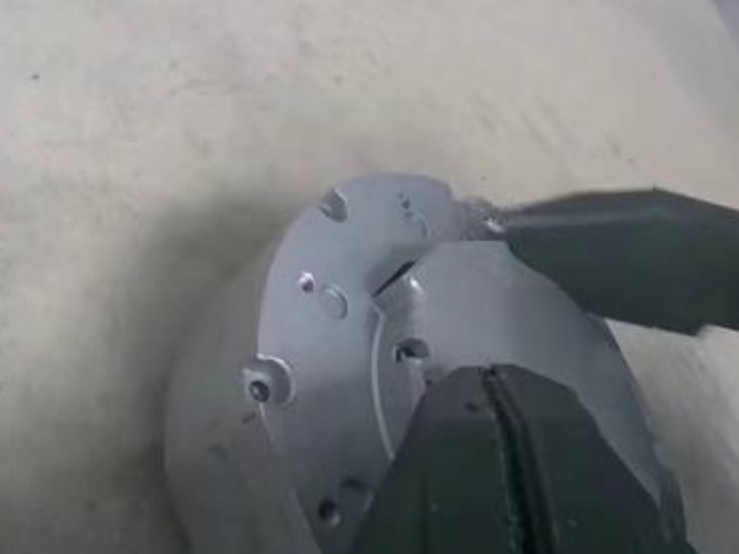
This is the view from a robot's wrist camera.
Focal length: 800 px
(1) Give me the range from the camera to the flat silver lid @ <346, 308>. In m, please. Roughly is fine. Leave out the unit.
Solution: 0.11
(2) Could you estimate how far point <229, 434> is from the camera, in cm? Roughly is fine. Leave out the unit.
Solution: 10
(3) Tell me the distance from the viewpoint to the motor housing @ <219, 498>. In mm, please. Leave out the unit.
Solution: 99
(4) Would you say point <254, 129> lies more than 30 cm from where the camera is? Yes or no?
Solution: No
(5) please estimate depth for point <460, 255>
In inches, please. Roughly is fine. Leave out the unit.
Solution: 5
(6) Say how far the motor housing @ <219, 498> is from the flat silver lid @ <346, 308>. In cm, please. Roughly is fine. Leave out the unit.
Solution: 3
